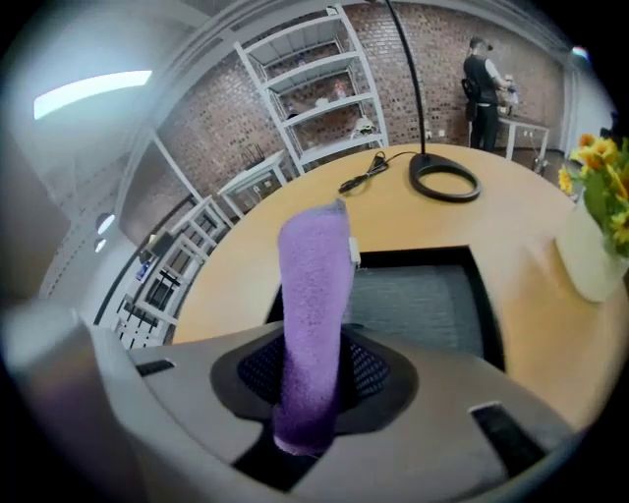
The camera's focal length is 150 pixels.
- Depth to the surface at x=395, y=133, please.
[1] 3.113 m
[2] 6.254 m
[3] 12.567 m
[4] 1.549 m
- 4
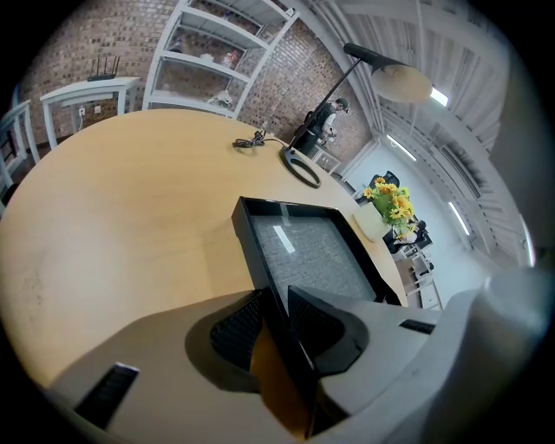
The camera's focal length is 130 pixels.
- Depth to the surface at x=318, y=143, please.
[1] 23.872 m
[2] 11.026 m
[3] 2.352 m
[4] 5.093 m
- 3
